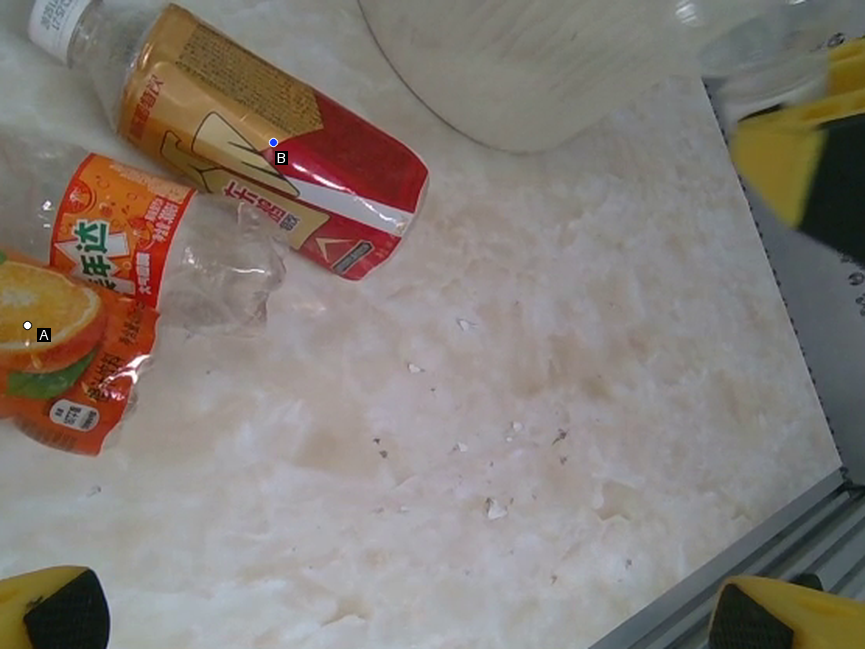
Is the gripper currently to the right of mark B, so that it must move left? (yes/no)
yes
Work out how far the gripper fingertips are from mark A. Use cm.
approx. 17.3cm
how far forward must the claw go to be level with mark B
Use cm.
approx. 21.7cm
